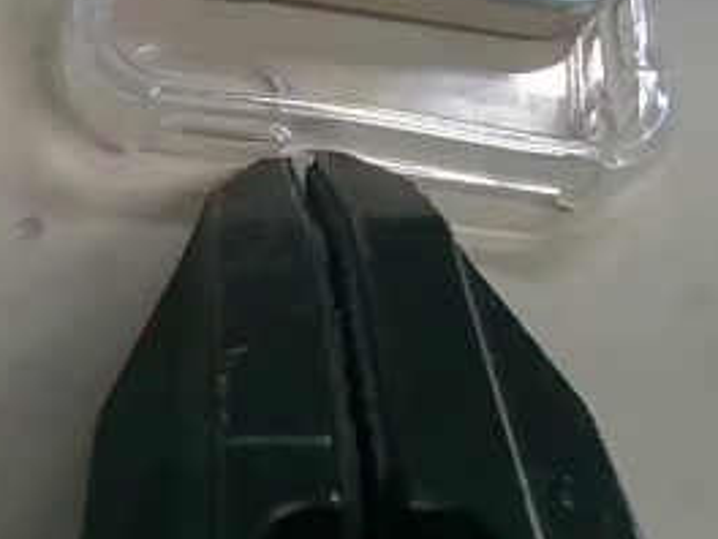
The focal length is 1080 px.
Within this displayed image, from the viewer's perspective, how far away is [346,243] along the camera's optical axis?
3.32 inches

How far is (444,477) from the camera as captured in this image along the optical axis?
2.48 inches

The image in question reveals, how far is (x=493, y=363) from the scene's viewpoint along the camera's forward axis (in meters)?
0.071

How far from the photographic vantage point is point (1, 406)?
90 millimetres

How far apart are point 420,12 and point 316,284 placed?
0.151 feet

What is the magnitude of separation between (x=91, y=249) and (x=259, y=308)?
0.030 meters

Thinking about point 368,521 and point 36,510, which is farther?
point 36,510

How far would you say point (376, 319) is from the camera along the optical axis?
73 mm

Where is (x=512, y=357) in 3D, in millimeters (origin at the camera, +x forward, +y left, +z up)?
(72, -10, -6)

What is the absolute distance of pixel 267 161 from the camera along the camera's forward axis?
100 mm

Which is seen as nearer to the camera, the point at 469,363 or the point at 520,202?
the point at 469,363

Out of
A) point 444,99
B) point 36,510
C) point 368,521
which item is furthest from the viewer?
point 444,99

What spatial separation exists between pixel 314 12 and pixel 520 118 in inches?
0.95

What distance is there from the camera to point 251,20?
10.9 cm

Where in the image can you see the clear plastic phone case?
[591, 118]

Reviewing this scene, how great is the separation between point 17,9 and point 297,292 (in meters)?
0.049

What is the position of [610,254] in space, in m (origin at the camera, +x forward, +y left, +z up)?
(0.112, -0.025, 0.002)

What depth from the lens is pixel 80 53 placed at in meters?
0.102
